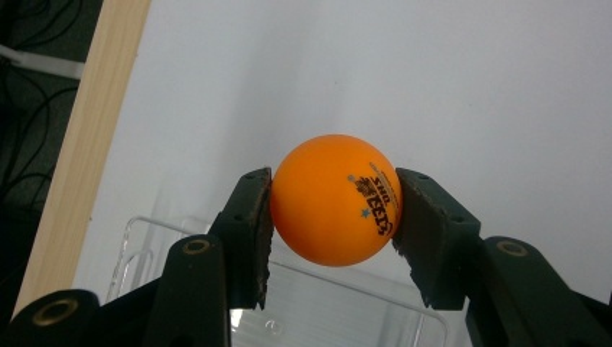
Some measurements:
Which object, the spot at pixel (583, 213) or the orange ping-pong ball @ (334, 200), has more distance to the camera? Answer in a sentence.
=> For the spot at pixel (583, 213) versus the orange ping-pong ball @ (334, 200), the deeper object is the spot at pixel (583, 213).
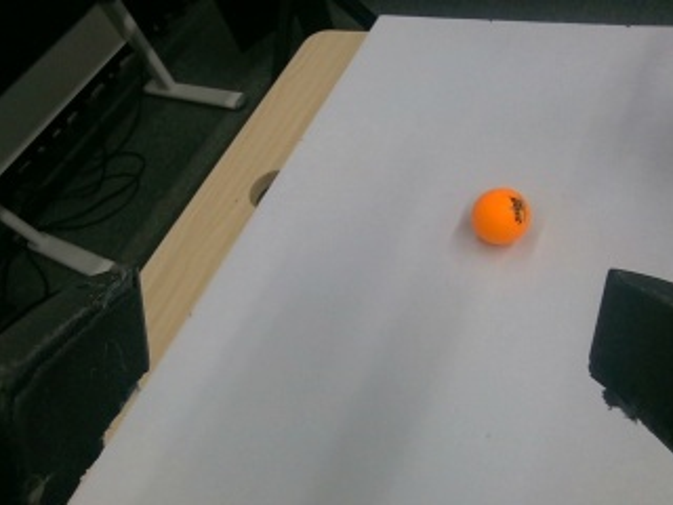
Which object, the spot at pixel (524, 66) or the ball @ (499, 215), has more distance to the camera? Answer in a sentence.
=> For the spot at pixel (524, 66) versus the ball @ (499, 215), the deeper object is the spot at pixel (524, 66).
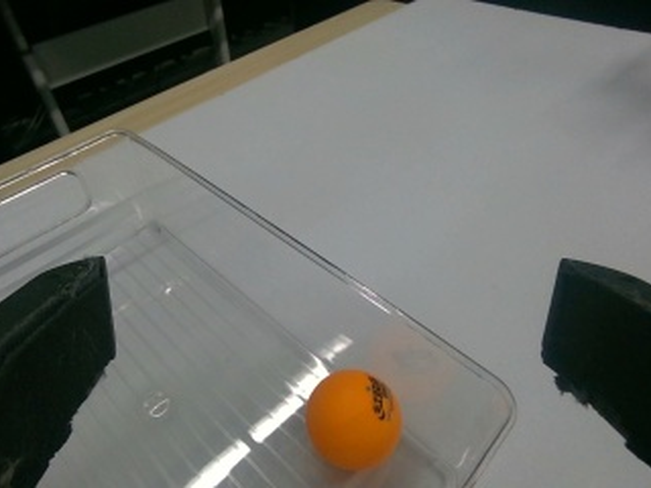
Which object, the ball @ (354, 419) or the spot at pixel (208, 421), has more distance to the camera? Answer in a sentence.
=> For the ball @ (354, 419) versus the spot at pixel (208, 421), the deeper object is the spot at pixel (208, 421).
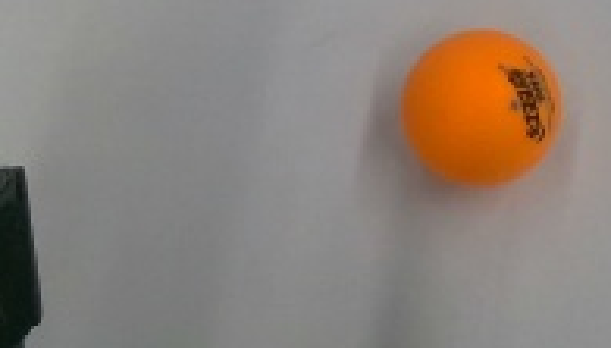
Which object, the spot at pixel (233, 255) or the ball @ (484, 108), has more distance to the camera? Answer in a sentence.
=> For the spot at pixel (233, 255) versus the ball @ (484, 108), the deeper object is the spot at pixel (233, 255).
